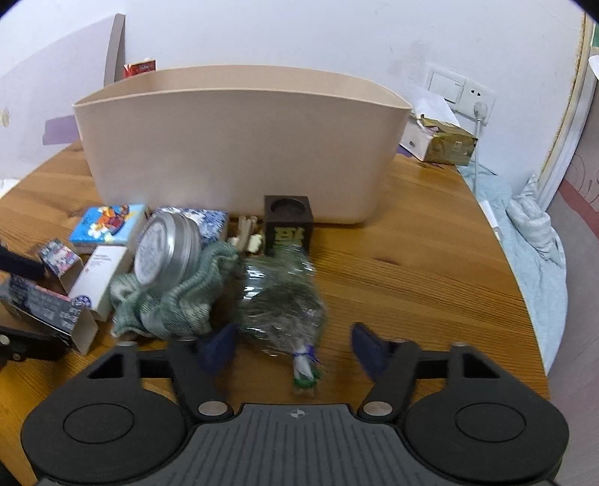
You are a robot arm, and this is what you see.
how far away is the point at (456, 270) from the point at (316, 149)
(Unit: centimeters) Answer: 17.2
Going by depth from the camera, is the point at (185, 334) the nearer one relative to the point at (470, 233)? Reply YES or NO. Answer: YES
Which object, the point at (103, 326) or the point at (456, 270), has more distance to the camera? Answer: point at (456, 270)
